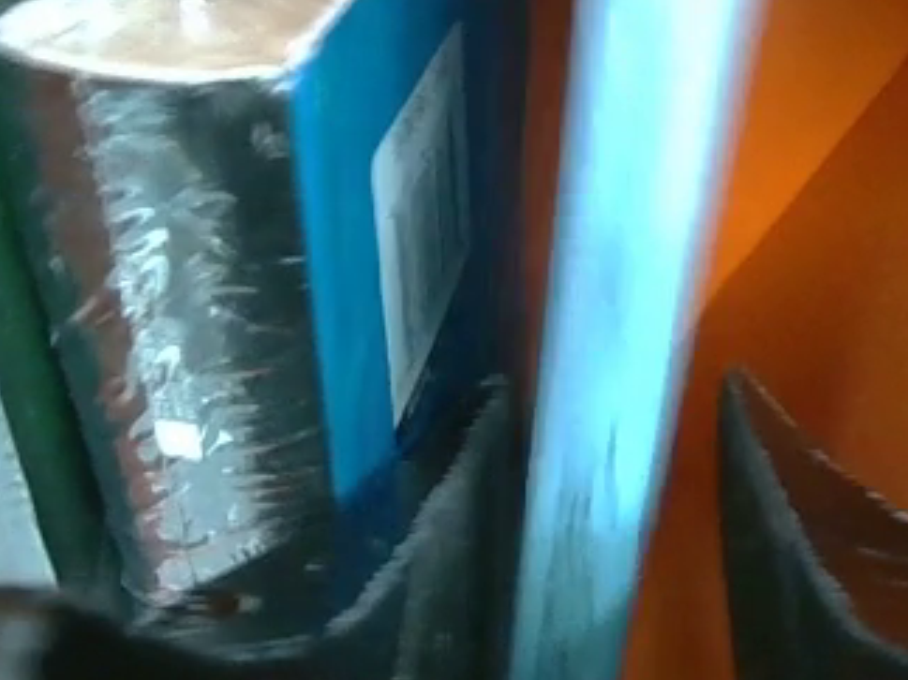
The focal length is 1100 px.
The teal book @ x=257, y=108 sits 8 cm from the gripper's fingertips.
